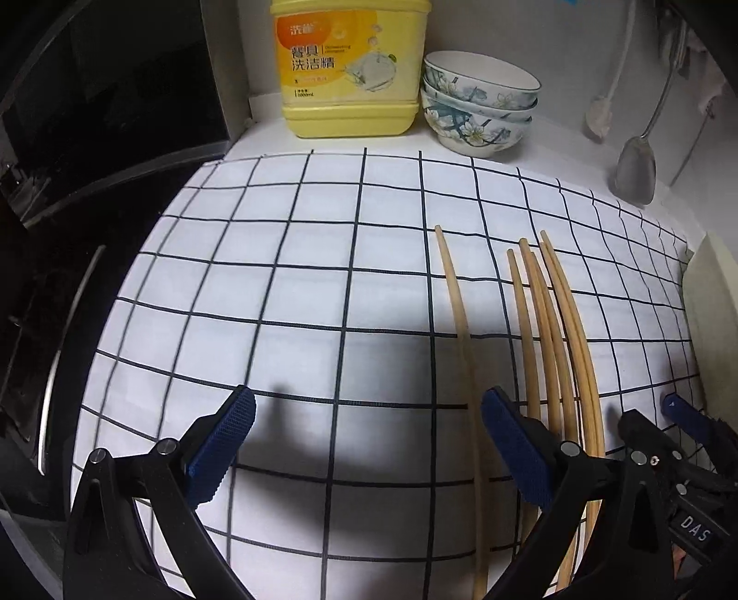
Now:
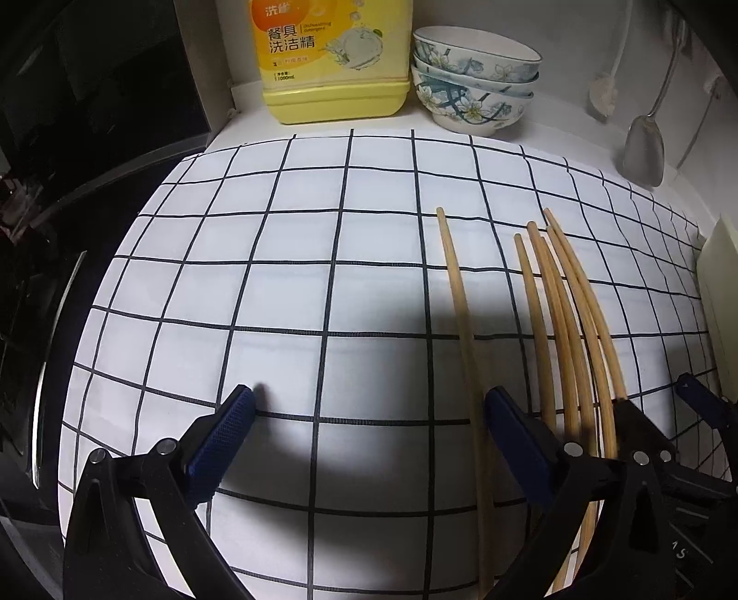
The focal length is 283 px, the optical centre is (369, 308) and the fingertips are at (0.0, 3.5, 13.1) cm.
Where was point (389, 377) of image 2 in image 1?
[396, 367]
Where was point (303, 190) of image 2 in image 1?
[322, 203]
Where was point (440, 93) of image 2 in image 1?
[446, 118]
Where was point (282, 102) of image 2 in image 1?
[300, 117]
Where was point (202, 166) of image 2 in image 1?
[225, 173]
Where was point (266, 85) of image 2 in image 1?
[286, 100]
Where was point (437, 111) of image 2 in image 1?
[443, 134]
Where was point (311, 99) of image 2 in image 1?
[327, 116]
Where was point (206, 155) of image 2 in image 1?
[228, 163]
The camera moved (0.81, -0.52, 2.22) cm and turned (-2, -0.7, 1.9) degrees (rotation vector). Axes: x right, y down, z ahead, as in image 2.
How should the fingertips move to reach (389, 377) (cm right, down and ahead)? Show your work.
Match in image 1: (396, 367)
Lens distortion: small
With the camera's turn undone = (396, 367) rotated by (2, 0.7, -1.9) degrees = (401, 356)
Parallax in y = 356 - 377 = -21 px
Pixels from centre = 356 - 308 = 48 px
Depth = (focal length × move down - pixels from centre × move ahead) / parallax = (283 × (-0.52) - 48 × 2.22) / (-21) = (-147.16 - 106.56) / (-21) = -253.72 / (-21) = 12.1 cm
Right of the camera = (x - centre x) × depth / focal length = (389 - 369) × 12.1 / 283 = 0.9 cm
Down from the camera = (y - centre y) × depth / focal length = (377 - 308) × 12.1 / 283 = 3.0 cm
Offset = (right, down, depth) - fingertips = (0.9, 3.0, 12.1) - (0.0, 3.5, 13.1) = (0.9, -0.5, -1.0) cm
Between the fingers? yes
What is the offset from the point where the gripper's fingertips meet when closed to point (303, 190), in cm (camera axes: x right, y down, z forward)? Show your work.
Match in image 1: (322, 203)
Lens distortion: too large to triangulate
Depth ≈ 16.9 cm
Right of the camera ≈ -4.2 cm
Down from the camera ≈ -7.6 cm
Offset = (right, down, depth) - fingertips = (-4.2, -7.6, 16.9) - (0.0, 3.5, 13.1) = (-4.2, -11.1, 3.8) cm
Between the fingers? no
